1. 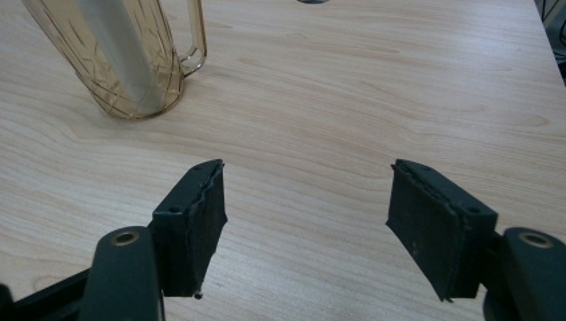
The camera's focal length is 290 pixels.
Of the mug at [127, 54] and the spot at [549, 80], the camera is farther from the spot at [549, 80].
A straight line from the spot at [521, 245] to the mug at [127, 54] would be 221 mm long.
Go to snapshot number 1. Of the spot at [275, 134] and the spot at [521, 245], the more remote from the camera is the spot at [275, 134].
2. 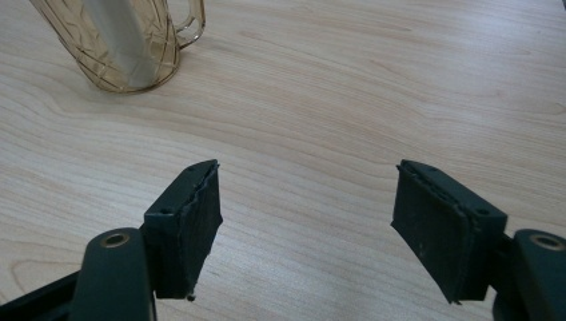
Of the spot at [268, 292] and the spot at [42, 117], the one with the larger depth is the spot at [42, 117].
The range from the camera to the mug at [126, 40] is 186 mm.
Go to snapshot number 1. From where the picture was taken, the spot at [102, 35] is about 177 mm away.
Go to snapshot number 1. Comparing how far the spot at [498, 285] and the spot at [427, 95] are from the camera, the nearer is the spot at [498, 285].
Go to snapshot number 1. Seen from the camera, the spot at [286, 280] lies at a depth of 152 mm.
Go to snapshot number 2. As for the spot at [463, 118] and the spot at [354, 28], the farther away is the spot at [354, 28].
